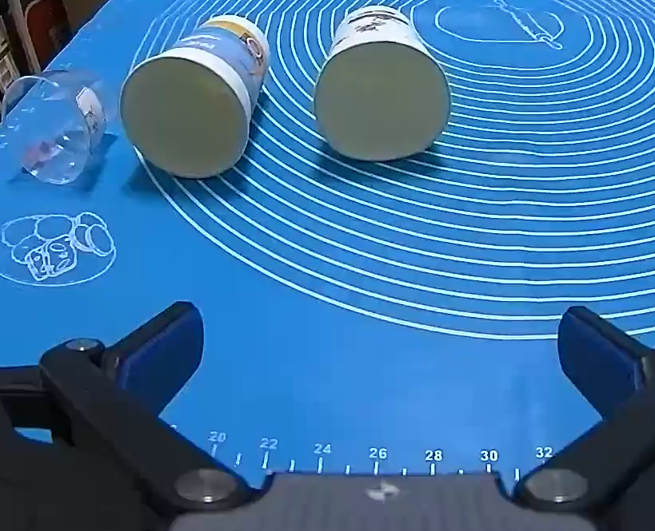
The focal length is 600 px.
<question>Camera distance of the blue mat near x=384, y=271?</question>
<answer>Somewhere near 25.5 centimetres.</answer>
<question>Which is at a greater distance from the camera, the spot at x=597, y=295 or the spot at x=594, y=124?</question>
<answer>The farther one is the spot at x=594, y=124.</answer>
